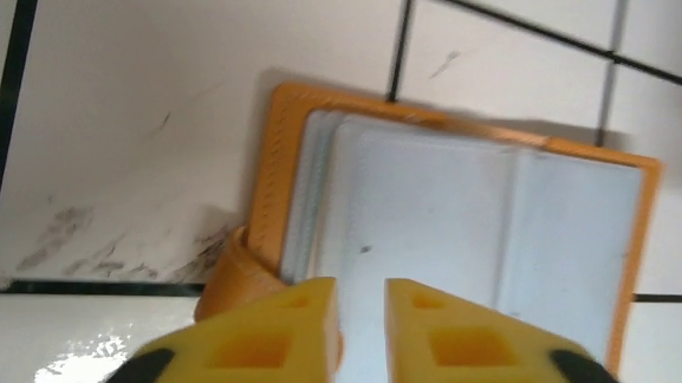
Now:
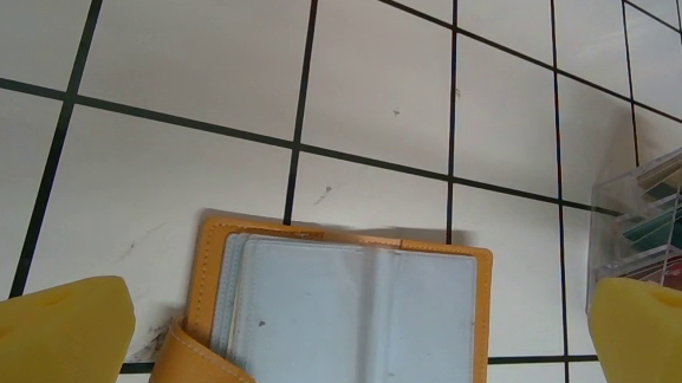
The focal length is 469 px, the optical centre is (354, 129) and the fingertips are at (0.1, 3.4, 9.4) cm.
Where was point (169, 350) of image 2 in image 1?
[224, 273]
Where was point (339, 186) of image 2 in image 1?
[467, 54]
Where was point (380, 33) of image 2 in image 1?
out of view
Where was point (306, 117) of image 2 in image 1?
out of view
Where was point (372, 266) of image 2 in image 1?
[512, 173]
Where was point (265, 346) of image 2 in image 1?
[367, 280]
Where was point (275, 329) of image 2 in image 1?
[382, 257]
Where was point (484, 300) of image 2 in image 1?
[641, 226]
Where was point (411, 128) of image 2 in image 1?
out of view
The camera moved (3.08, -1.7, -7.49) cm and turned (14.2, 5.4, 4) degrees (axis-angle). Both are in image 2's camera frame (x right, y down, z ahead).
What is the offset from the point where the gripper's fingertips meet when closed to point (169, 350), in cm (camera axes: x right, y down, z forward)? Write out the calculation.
Same point in image 1: (224, 273)
Lens distortion: small
Corrected for the turn = (224, 273) rotated by (-14.2, -5.4, -4) degrees = (172, 434)
Shift in y = 434 - 350 = 84 px
Pixels from centre = 434 - 129 = 305 px
Depth = (focal length * move down - pixels from centre * move ahead) / shift = (469 * (-1.7) - 305 * (-7.49)) / 84 = (-797.3 - (-2284.45)) / 84 = 1487.15 / 84 = 17.7 cm
Right of the camera = (x - centre x) * depth / focal length = (169 - 354) * 17.7 / 469 = -7.0 cm
Down from the camera = (y - centre y) * depth / focal length = (350 - 129) * 17.7 / 469 = 8.3 cm
From the fingertips = (right, down, depth) - fingertips = (-7.0, 8.3, 17.7) - (0.1, 3.4, 9.4) = (-7.1, 4.9, 8.3) cm
Would the fingertips close on that exact spot? no
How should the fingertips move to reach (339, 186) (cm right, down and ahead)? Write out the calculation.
Same point in image 1: (467, 54)
Lens distortion: small
Corrected for the turn = (467, 54) rotated by (-14.2, -5.4, -4) degrees = (419, 165)
Shift in x = 419 - 339 = 80 px
Pixels from centre = 419 - 354 = 65 px
Depth = (focal length * move right - pixels from centre * move ahead) / shift = (469 * 3.08 - 65 * (-7.49)) / 80 = (1444.52 - (-486.85)) / 80 = 1931.37 / 80 = 24.1 cm
Right of the camera = (x - centre x) * depth / focal length = (339 - 354) * 24.1 / 469 = -0.8 cm
Down from the camera = (y - centre y) * depth / focal length = (186 - 129) * 24.1 / 469 = 2.9 cm
From the fingertips = (right, down, depth) - fingertips = (-0.8, 2.9, 24.1) - (0.1, 3.4, 9.4) = (-0.9, -0.5, 14.7) cm
Would the fingertips close on that exact spot? no
